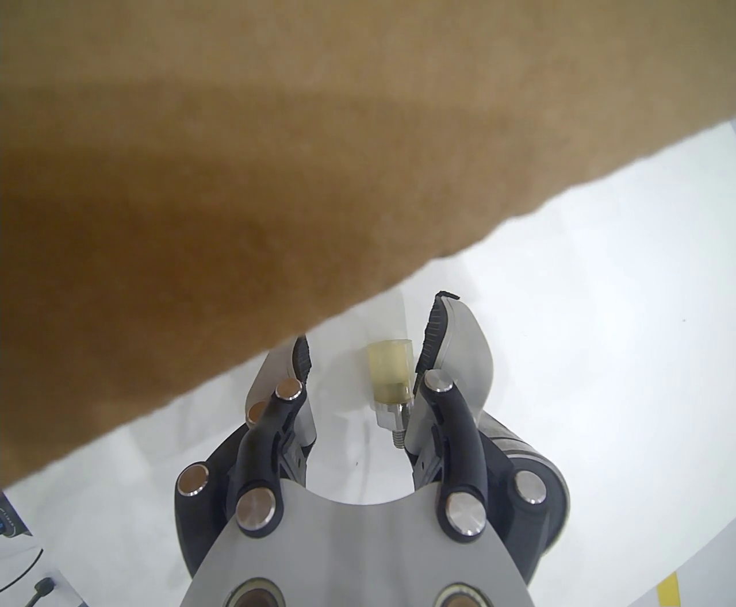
Q1. Tell me how far into the scene the point at (130, 498) sits, measured from the camera. (Unit: inches) Tell me briefly.
A1. 6.5 inches, roughly.

Q2. Kindly provide the distance between the point at (660, 352) and the point at (593, 558). (Unit: inches) Answer in a sentence.
A2. The distance is about 5.9 inches.

Q3. What's the distance to the point at (672, 403) from the camera position in inches? Tell me briefly.
A3. 7.0 inches.

Q4. Tell me how far into the scene the point at (145, 541) sits, measured from the camera. (Unit: inches) Answer in a sentence.
A4. I'd estimate 6.5 inches.

Q5. distance from camera to the point at (573, 208) in inches? Tell me briefly.
A5. 6.7 inches, roughly.

Q6. What's the distance from my viewpoint to the point at (660, 352) in inches? Answer in a sentence.
A6. Its depth is about 6.9 inches.

Q7. How far into the scene is the point at (555, 257), counting from the camera in inches? Answer in a sentence.
A7. I'd estimate 6.7 inches.

Q8. How far does the point at (593, 558) lie from the point of view of this shot in inches? Tell me briefly.
A8. Roughly 7.1 inches from the viewpoint.

